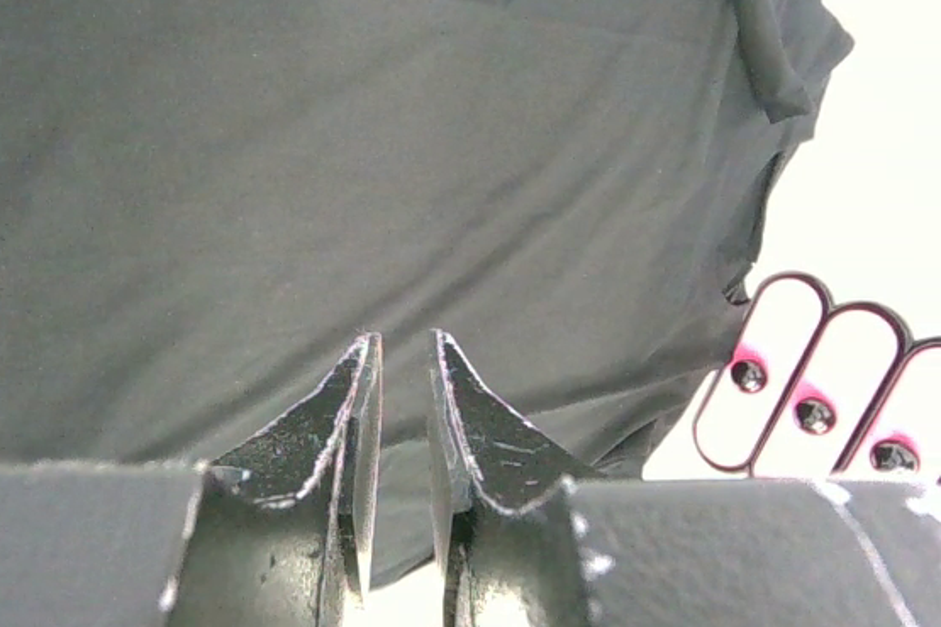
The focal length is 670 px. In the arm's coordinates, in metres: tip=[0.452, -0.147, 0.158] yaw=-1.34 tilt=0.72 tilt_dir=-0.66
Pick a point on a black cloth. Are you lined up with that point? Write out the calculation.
Black cloth: at (207, 117)
Spot straight below the gripper: (197, 179)
Offset right in the image ~ 0.006 m
Offset up in the image ~ 0.023 m
Image right, in the arm's axes = (cos(yaw), sin(yaw)) = (cos(-1.34), sin(-1.34)) = (0.229, -0.973)
Image up, in the arm's axes = (-sin(yaw), cos(yaw)) = (0.973, 0.229)
Move = offset right * image right + offset up * image up = 0.006 * (0.229, -0.973) + 0.023 * (0.973, 0.229) = (0.024, -0.001) m
Goal = tip + move = (0.452, -0.147) + (0.024, -0.001) = (0.476, -0.148) m
Length of the move = sqrt(0.024**2 + (-0.001)**2) = 0.024 m
Lined up (within 0.02 m)? 0.024 >= 0.02, so no
